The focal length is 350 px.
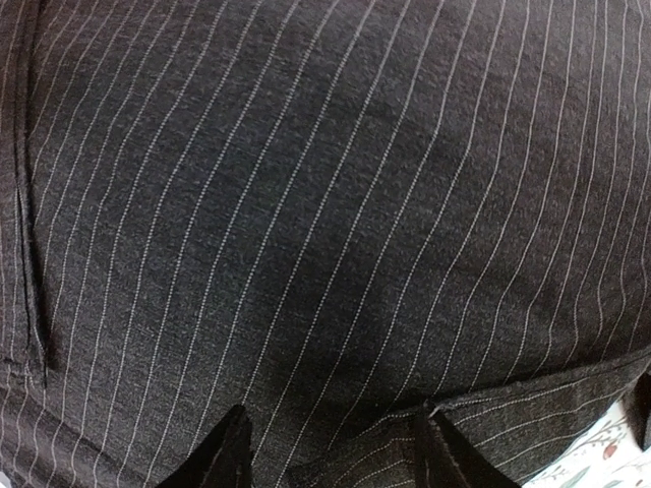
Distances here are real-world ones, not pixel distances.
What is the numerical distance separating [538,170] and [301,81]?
91 mm

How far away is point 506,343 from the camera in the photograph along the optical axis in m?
0.108

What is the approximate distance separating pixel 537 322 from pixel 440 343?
0.039 metres

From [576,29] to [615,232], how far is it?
9.3 cm

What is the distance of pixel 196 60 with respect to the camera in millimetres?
107

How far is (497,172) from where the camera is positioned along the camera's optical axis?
0.109 metres

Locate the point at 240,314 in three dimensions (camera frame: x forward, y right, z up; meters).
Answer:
(0.107, -0.028, -0.023)

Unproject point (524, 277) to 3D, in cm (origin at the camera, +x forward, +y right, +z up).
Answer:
(10.9, 7.0, -1.2)

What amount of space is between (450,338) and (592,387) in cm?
6.8

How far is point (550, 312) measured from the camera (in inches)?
4.27

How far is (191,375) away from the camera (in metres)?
0.110

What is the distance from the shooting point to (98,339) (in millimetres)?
107

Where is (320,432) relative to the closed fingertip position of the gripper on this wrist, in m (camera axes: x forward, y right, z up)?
(0.016, -0.004, -0.015)

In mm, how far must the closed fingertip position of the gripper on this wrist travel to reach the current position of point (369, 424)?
24

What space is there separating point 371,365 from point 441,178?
2.56 inches

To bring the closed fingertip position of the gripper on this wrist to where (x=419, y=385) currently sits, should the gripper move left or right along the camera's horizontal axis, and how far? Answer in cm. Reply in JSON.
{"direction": "right", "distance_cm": 3.0}

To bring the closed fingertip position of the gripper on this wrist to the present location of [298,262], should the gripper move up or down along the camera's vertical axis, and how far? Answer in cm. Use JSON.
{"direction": "up", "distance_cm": 4.6}

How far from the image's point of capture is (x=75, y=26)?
105mm

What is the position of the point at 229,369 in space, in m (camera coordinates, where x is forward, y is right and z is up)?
(0.109, -0.033, -0.043)

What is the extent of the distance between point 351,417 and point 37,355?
13.1cm

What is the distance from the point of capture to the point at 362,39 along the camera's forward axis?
0.108 m

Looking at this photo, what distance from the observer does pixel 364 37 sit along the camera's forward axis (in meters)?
0.108
